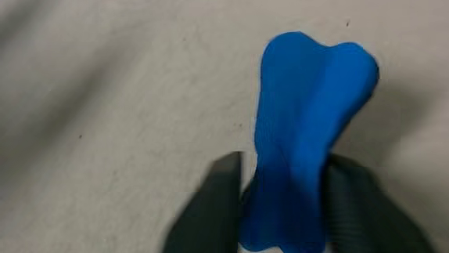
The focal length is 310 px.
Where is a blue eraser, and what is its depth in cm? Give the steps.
Position in the image: (315, 84)
Edge pixels: (283, 251), (324, 45)
Size in pixels = √((324 - 283)² + (251 - 45)²) = 210 px
Actual size ≈ 6.4 cm
Depth = focal length · actual size / size in pixels = 310 · 6.4 / 210 = 9.4 cm
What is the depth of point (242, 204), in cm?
8.6
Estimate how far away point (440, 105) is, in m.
0.108
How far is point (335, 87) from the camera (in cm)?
9.2
